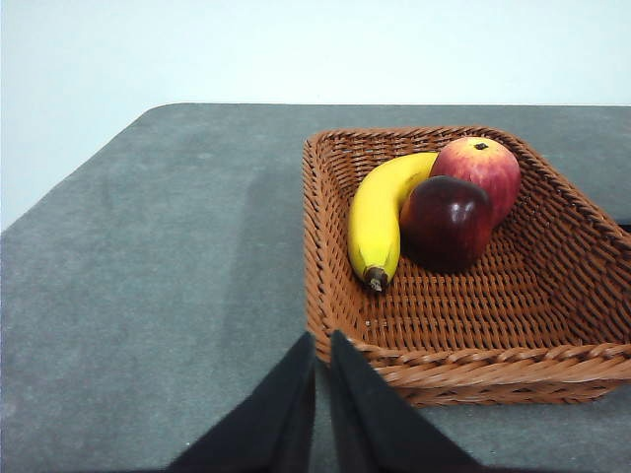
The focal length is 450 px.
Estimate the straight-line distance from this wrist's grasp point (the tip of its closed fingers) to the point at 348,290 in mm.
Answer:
154

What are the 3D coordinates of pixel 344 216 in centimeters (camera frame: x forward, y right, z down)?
(36.9, 1.8, -1.7)

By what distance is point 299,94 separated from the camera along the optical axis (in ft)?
2.329

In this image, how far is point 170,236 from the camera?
0.388m

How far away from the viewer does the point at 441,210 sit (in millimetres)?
297

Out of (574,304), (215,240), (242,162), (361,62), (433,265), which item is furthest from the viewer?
(361,62)

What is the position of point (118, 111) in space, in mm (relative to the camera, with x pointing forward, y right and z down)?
(721, -327, -200)

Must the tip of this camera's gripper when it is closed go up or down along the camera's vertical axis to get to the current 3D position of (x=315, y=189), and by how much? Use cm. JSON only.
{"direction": "up", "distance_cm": 6.4}

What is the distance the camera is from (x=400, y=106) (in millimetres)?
707

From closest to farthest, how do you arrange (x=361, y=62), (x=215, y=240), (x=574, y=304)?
(x=574, y=304) → (x=215, y=240) → (x=361, y=62)

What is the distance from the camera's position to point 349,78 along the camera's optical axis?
27.39 inches

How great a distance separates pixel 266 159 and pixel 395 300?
0.959 ft

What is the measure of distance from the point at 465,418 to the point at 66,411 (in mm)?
212

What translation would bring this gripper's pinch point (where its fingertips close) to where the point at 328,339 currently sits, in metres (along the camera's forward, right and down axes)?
(0.073, 0.002, 0.016)

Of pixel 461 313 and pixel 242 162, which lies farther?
pixel 242 162

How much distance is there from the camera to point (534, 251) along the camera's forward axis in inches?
12.88

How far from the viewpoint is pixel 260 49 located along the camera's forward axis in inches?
26.53

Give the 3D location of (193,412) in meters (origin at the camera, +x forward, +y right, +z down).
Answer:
(0.240, -0.069, 0.094)

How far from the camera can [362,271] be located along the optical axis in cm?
28.4

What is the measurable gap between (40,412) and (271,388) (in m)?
0.214

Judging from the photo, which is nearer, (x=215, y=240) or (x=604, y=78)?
(x=215, y=240)

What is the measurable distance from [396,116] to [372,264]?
43.8 cm

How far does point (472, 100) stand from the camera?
0.711m

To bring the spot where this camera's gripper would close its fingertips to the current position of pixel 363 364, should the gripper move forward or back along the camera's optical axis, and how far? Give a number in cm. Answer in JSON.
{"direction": "back", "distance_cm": 2.3}

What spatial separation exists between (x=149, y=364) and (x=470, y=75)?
24.64 inches

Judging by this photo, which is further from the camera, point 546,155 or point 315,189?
point 546,155

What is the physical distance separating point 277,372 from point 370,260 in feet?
0.622
